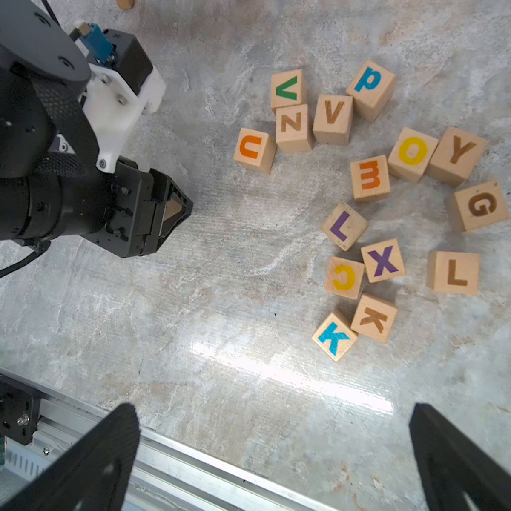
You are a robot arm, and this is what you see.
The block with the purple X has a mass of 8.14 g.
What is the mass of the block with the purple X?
8.14 g

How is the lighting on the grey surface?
The surface is brightly lit, with a streak of glare reflecting off it.

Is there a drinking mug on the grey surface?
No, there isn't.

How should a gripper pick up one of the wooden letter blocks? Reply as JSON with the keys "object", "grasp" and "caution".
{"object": "wooden letter block", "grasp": "close the jaws on two opposite flat sides", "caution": "avoid knocking the neighbouring blocks"}

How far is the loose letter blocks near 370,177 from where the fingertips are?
approx. 19.7 cm

